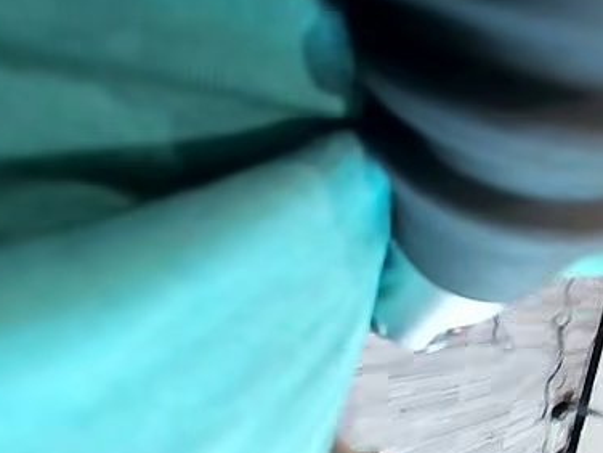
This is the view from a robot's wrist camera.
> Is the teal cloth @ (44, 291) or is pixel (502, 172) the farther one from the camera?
Pixel (502, 172).
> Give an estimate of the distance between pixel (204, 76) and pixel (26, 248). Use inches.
1.4 in.
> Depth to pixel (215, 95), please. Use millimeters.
74 mm.
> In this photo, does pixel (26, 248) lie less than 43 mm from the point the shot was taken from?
No.
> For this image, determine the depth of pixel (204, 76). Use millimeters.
73 mm.
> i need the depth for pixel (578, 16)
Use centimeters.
6.2 cm.
